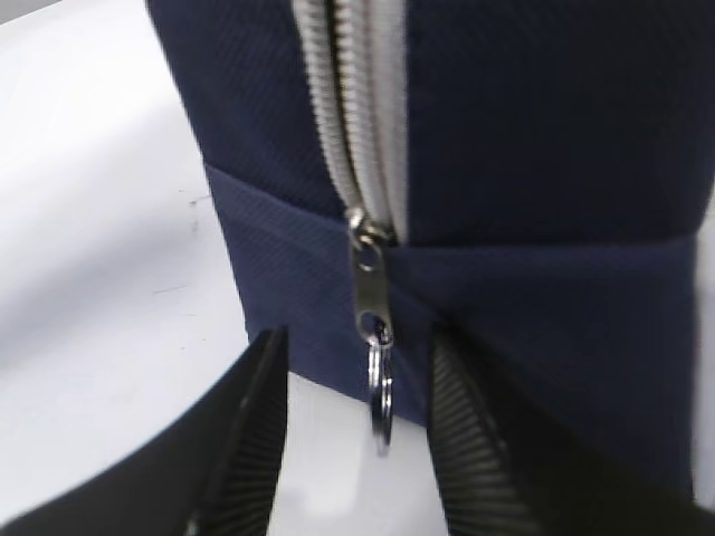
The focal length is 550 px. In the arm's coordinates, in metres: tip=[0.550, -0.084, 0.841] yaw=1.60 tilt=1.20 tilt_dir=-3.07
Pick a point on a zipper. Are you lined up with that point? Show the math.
Zipper: at (375, 162)
Spot straight below the gripper: (379, 488)
Offset right in the picture ~ 0.008 m
Offset up in the picture ~ 0.011 m
Picture right, in the arm's axes = (cos(yaw), sin(yaw)) = (cos(1.60), sin(1.60)) = (-0.029, 1.000)
Picture up, in the arm's axes = (-sin(yaw), cos(yaw)) = (-1.000, -0.029)
Move = offset right * picture right + offset up * picture up = 0.008 * (-0.029, 1.000) + 0.011 * (-1.000, -0.029) = (-0.011, 0.008) m
New position = tip + move = (0.550, -0.084) + (-0.011, 0.008) = (0.539, -0.076) m
Length of the move = sqrt((-0.011)**2 + 0.008**2) = 0.014 m
Lined up (within 0.02 m)? 0.014 < 0.02, so yes
